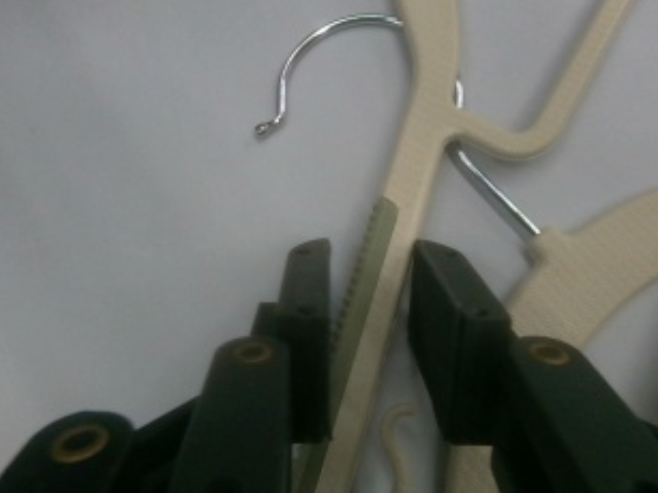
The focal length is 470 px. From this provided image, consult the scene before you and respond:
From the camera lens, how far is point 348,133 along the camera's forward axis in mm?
121

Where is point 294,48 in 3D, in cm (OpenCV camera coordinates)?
(-0.9, -5.4, 12.7)

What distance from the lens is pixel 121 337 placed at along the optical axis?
0.114 m

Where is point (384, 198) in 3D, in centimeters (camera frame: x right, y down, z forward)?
(1.2, -1.1, 10.3)

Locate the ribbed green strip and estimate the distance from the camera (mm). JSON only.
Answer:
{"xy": [363, 275], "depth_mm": 92}

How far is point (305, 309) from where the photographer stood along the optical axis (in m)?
0.073

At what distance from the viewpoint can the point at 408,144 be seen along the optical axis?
4.55 inches

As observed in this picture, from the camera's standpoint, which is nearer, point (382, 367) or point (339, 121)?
point (382, 367)

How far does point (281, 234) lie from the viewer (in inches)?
4.60

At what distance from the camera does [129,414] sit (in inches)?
4.33

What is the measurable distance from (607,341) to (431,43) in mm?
85

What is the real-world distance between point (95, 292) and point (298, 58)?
81 millimetres

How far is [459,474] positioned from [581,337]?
0.046 meters

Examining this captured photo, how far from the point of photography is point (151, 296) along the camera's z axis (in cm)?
11.6

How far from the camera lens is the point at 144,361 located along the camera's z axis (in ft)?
0.369

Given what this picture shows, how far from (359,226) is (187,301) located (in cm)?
4.6

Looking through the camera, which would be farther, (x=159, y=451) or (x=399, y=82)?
(x=399, y=82)

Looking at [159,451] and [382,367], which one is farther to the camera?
[382,367]
